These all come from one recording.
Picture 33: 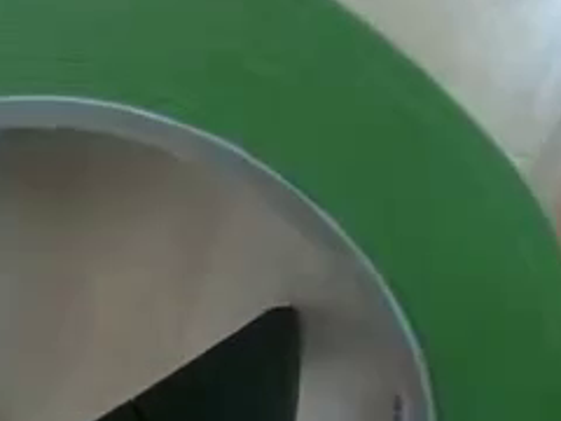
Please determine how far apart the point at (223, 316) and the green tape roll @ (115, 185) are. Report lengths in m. Best guess: 0.024m.
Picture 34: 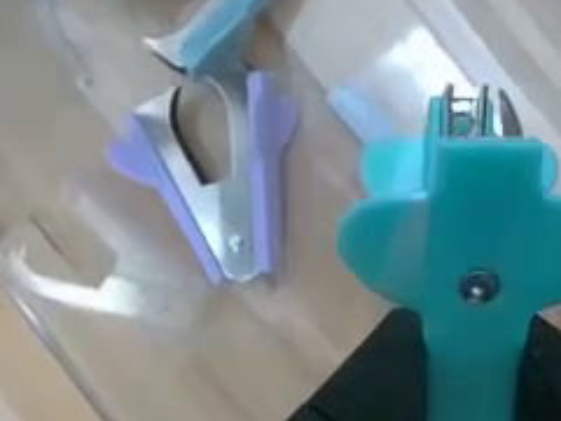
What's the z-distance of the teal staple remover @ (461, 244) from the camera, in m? About 0.087m from the camera.
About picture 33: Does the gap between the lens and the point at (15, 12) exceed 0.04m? Yes
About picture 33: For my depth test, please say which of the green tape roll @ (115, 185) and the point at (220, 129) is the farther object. The green tape roll @ (115, 185) is further.
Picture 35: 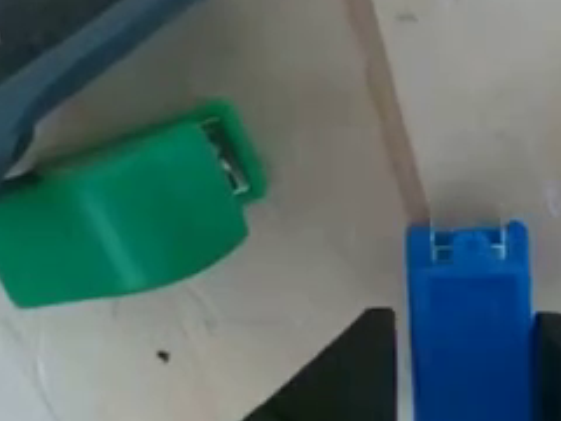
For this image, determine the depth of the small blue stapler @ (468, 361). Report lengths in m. Maybe 0.099m.
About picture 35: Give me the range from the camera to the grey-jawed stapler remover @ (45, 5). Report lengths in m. The grey-jawed stapler remover @ (45, 5) sits about 0.095m away.
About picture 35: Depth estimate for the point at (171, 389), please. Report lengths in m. It's roughly 0.133m from the lens.
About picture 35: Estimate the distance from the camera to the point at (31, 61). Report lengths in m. It's about 0.097m away.
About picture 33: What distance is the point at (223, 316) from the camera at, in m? About 0.112m from the camera.
